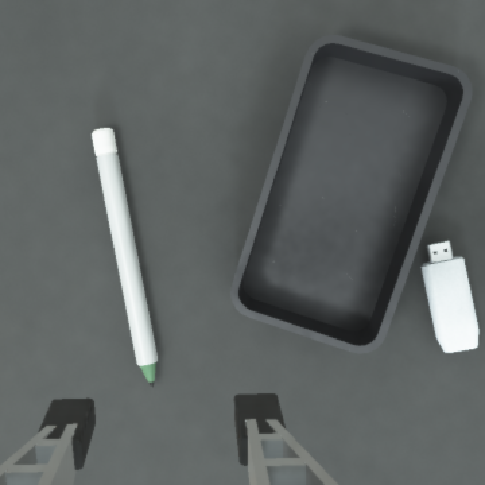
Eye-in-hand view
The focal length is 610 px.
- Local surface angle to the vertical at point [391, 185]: 90 deg
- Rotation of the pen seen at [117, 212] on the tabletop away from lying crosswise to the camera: 80 deg
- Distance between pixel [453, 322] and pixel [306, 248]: 2 inches
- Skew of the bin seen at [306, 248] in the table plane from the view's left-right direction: 72 deg
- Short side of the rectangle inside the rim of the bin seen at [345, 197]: 2 inches
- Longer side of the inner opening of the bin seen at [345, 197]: 4 inches
